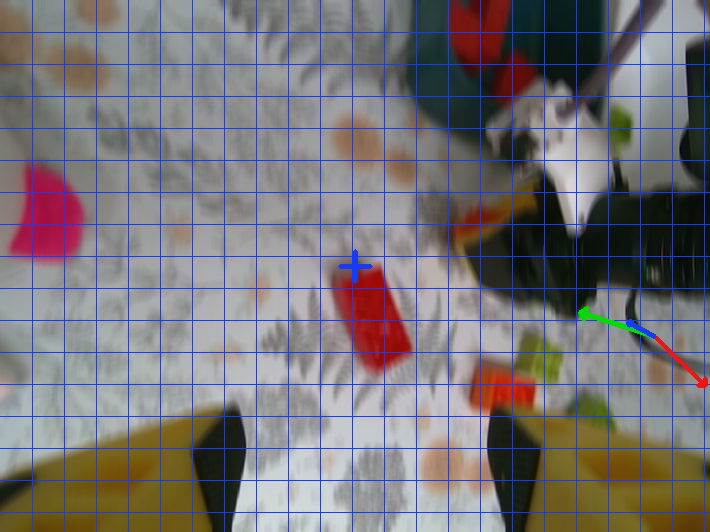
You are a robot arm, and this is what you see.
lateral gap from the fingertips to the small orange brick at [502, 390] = 4in to the right.
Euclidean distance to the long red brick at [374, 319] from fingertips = 8in.
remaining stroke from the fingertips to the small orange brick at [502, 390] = 7in.
